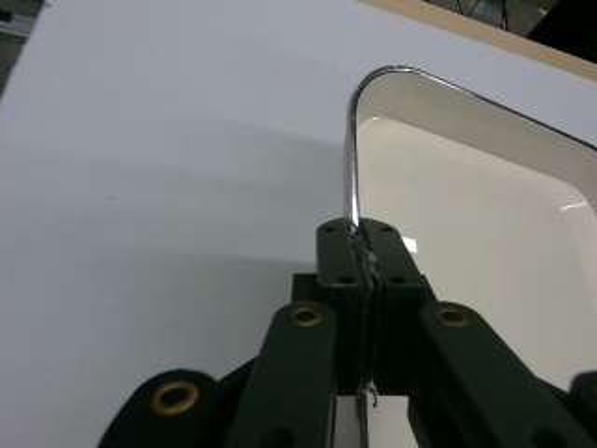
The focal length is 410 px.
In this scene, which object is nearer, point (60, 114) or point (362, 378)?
point (362, 378)

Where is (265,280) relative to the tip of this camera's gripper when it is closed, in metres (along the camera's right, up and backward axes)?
(-0.031, -0.019, -0.077)

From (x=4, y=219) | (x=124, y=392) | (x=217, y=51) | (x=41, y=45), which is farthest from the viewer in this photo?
(x=217, y=51)

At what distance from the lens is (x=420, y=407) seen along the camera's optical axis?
0.068 m

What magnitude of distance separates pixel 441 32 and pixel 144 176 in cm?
34.2

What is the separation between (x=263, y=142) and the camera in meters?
0.235

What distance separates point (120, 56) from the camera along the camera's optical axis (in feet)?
0.764

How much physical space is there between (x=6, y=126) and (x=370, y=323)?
0.196 meters

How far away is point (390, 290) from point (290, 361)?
0.085 feet

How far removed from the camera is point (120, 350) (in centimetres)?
15.5

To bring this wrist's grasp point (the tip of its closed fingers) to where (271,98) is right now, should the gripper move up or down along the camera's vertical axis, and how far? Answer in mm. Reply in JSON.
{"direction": "up", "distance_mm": 87}

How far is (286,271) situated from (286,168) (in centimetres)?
6.5

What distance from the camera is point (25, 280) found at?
0.522 ft

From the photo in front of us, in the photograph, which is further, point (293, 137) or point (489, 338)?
point (293, 137)

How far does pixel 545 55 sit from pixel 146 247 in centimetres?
70.5

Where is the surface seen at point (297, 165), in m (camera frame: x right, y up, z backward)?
(0.000, 0.034, -0.235)

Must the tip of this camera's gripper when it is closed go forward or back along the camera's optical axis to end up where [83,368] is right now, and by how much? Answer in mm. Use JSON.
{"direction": "forward", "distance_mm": 35}

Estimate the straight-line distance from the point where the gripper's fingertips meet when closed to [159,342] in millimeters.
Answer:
93

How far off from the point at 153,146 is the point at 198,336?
0.100 m

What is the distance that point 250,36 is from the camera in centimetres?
28.3

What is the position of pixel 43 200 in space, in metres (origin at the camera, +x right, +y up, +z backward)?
(-0.108, 0.010, -0.178)

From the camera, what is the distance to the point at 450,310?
0.070m

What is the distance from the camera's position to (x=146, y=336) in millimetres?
160

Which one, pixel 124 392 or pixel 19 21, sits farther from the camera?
pixel 19 21

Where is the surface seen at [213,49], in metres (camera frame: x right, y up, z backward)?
(-0.054, 0.112, -0.262)

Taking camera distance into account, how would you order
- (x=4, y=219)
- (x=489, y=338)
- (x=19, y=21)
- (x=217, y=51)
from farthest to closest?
(x=19, y=21)
(x=217, y=51)
(x=4, y=219)
(x=489, y=338)

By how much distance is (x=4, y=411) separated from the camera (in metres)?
0.137
